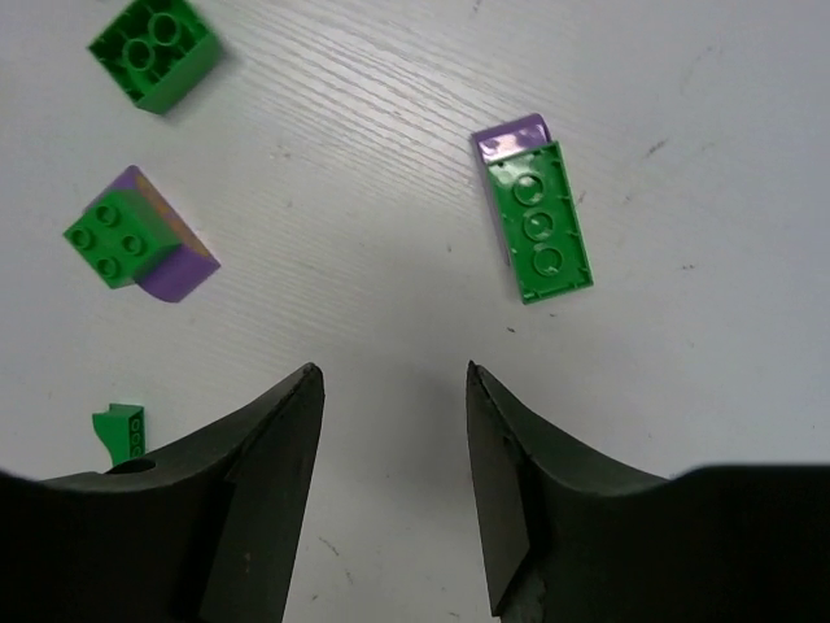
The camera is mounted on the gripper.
Q: Would a rightward swipe starting at the green brick at [532, 191], as seen by the camera, head toward the purple brick at [191, 262]?
A: No
Q: If the green brick at [532, 191] were shoved straight toward the purple brick at [191, 262], which way would it slide in the camera's view, right or left?
A: Left
